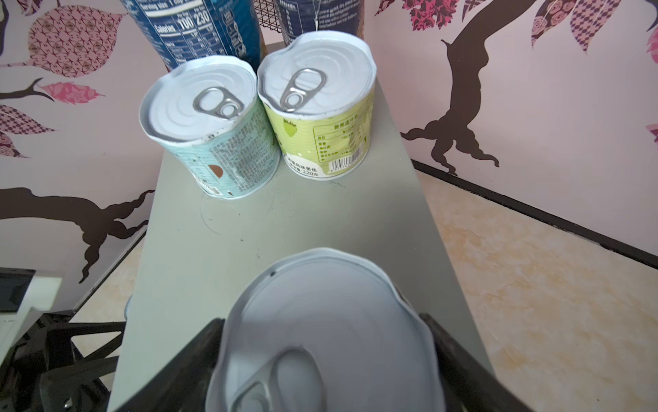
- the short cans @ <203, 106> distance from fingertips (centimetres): 13
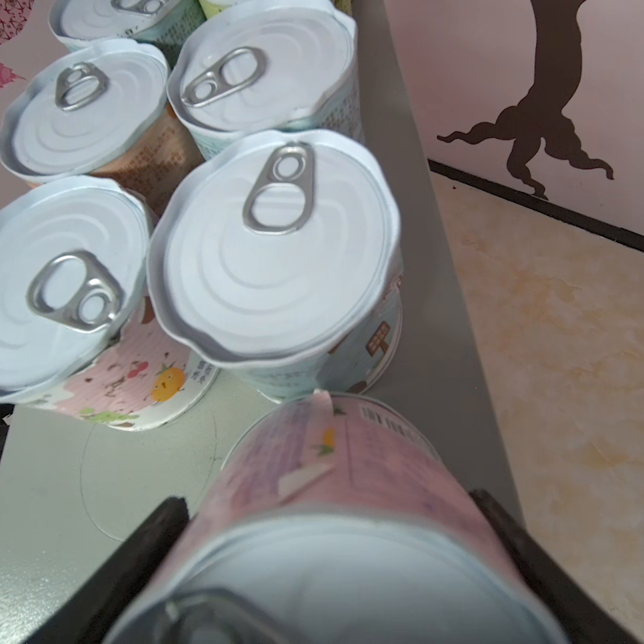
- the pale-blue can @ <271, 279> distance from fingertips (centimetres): 6
